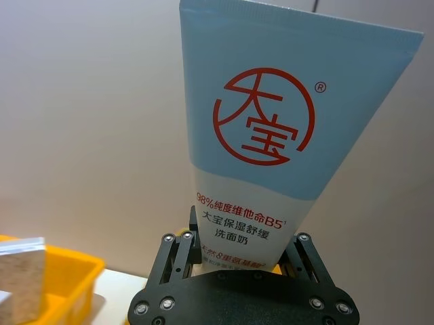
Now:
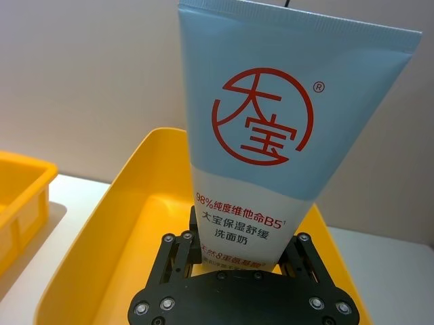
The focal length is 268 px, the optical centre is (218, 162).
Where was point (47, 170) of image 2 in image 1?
[96, 265]
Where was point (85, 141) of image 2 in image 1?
[125, 239]
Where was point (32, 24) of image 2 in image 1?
[99, 155]
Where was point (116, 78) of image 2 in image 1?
[154, 189]
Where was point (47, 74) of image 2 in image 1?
[104, 188]
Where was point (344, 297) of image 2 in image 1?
on the gripper
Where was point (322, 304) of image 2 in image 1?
on the gripper
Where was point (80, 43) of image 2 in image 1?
[130, 166]
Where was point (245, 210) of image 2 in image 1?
moved
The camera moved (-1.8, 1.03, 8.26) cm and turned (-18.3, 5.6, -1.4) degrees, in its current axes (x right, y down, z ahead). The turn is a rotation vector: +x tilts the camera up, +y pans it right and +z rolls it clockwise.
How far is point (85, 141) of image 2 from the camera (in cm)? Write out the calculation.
In image 1: (125, 239)
Lens distortion: small
Without the rotation = (125, 239) rotated by (18.3, -5.6, 1.4) degrees = (98, 150)
Disparity in x = 98 - 85 = 13 px
Pixels from centre = 98 - 218 = -120 px
Depth = (focal length · move right - pixels from centre · move ahead) / disparity = (268 · (-1.8) - (-120) · 8.26) / 13 = (-482.4 - (-991.2)) / 13 = 508.8 / 13 = 39.1 cm
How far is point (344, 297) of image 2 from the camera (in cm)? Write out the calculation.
In image 1: it moves with the camera, so can't triangulate
Depth by eye ≈ 11.1 cm
